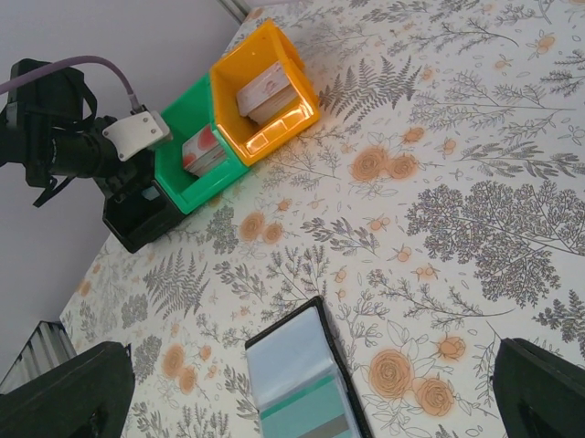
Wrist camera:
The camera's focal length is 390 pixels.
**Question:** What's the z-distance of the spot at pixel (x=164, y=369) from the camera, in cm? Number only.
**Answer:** 49.9

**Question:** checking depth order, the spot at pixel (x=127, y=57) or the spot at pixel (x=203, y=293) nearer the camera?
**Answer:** spot at pixel (x=203, y=293)

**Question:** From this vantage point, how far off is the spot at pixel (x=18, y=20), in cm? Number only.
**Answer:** 60.8

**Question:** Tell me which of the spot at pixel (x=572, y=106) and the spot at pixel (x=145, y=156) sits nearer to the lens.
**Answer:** spot at pixel (x=572, y=106)

